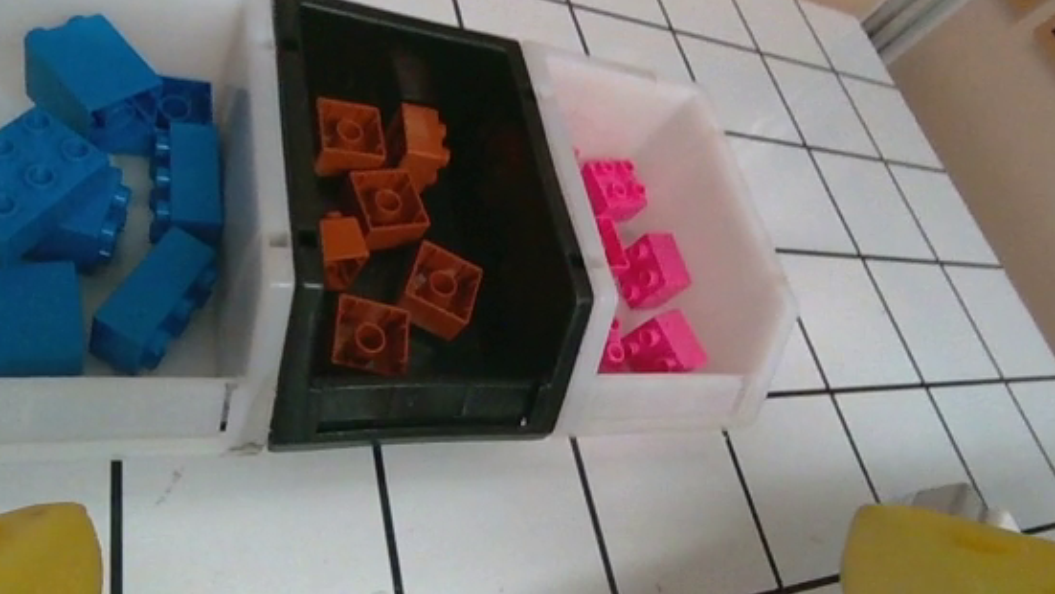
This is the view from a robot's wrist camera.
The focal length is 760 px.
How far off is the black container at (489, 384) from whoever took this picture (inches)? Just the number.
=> 11.8
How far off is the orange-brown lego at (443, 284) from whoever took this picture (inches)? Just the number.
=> 13.6
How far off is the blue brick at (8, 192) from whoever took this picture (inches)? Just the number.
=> 9.5
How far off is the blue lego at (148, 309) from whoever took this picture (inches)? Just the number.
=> 10.5
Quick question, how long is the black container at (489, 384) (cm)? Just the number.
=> 18.1
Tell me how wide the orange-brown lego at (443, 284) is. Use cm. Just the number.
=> 3.2
